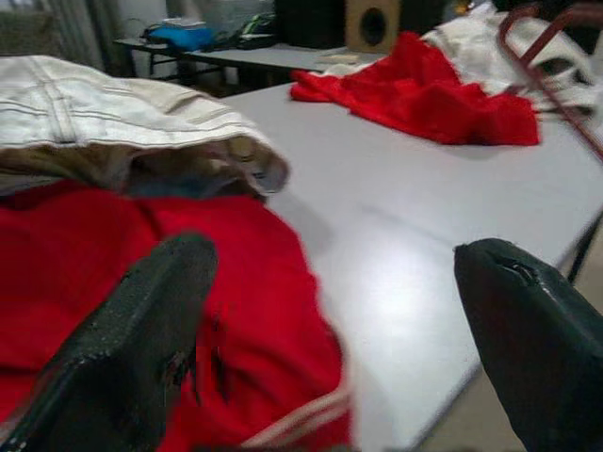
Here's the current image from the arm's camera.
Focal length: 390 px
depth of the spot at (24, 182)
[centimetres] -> Looks like 26.3 cm.
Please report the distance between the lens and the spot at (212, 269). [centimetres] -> Around 10.0 cm.
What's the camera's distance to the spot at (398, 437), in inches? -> Estimated at 7.4 in.
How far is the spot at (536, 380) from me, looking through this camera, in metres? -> I'd estimate 0.068 m.
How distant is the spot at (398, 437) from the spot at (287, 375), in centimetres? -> Looks like 6.9 cm.
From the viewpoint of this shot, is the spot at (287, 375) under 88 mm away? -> nope
